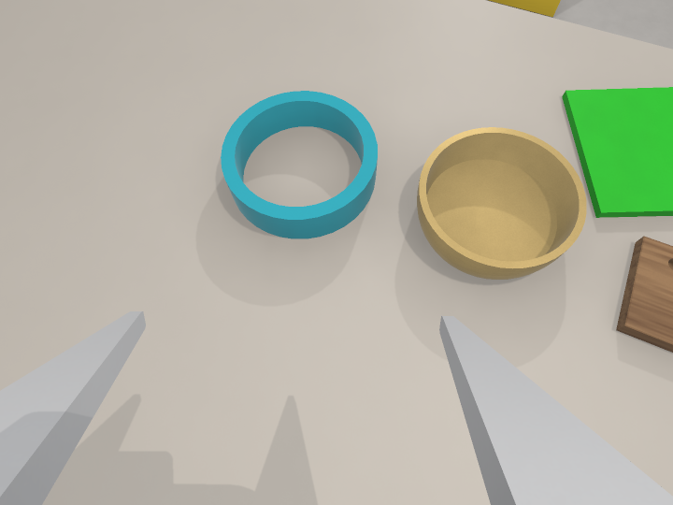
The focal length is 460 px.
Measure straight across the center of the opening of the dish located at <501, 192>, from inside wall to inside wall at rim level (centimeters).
8.2

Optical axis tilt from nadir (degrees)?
25

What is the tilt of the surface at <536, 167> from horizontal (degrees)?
80

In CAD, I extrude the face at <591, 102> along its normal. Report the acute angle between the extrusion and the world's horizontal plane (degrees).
90

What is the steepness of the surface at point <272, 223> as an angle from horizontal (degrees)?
90

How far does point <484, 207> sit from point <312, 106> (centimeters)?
12.3

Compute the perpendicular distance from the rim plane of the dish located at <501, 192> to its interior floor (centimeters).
2.2

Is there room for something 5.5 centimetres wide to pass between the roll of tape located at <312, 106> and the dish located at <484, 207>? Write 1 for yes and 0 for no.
0

